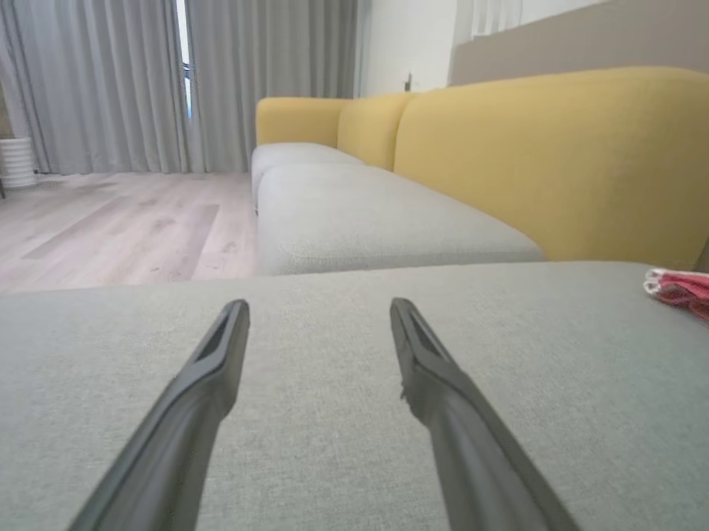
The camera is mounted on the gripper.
pixel x=410, y=130 distance from viewpoint (m) = 1.54
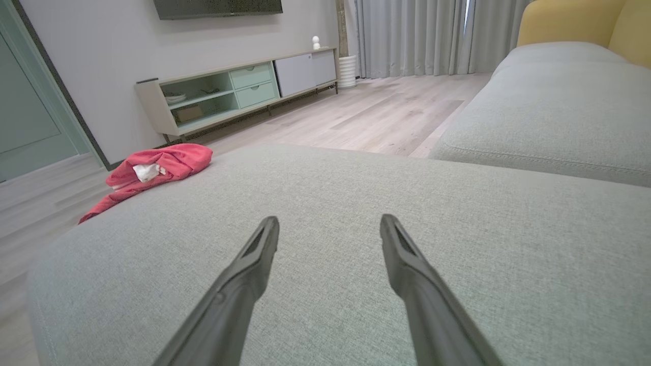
pixel x=184, y=92 distance from viewpoint (m) = 1.98
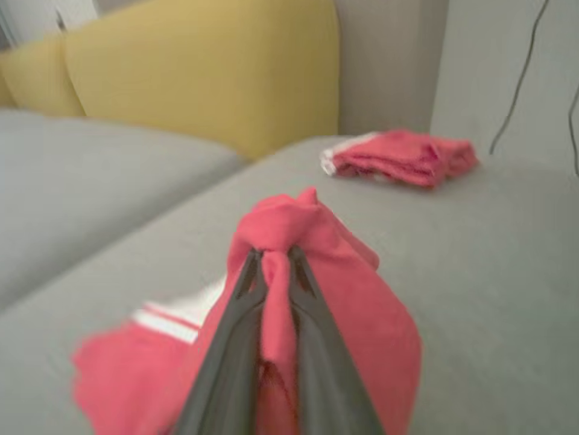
pixel x=177, y=223 distance from viewpoint (m) = 0.35
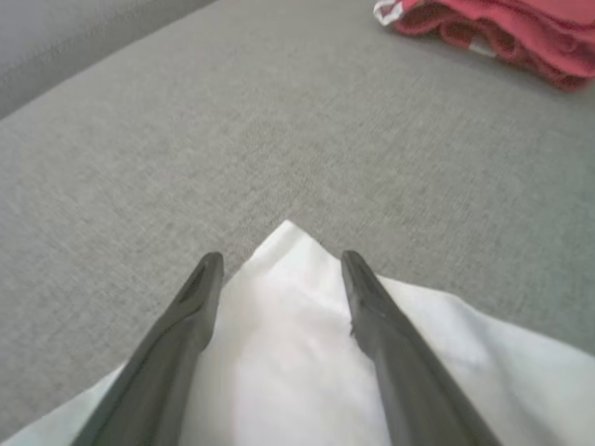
pixel x=524, y=199 distance from viewpoint (m) = 0.14
